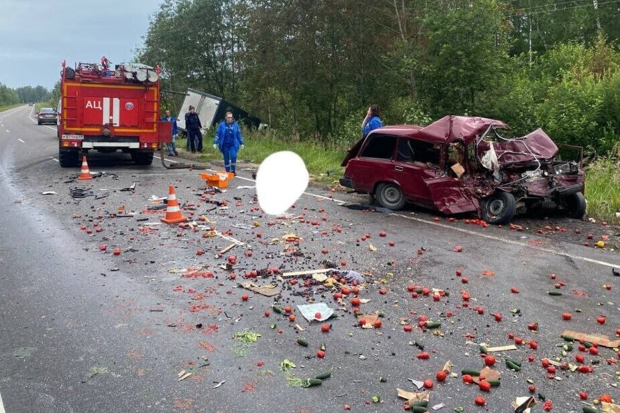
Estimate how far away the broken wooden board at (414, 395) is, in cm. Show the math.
Edge pixels: (397, 394), (429, 398)
Actual span ≈ 23.0 cm
Span in the image = √((429 − 397)² + (398 − 394)²) = 32 px
Focal length ≈ 510 px
Depth = focal length × actual span / span in the image = 510 × 23.0 / 32 = 366.6 cm
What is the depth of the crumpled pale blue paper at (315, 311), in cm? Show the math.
Edge pixels: (300, 313), (334, 309)
Actual span ≈ 33.9 cm
Span in the image = √((334 − 300)² + (313 − 309)²) = 34 px
Depth = focal length × actual span / span in the image = 510 × 33.9 / 34 = 508.5 cm
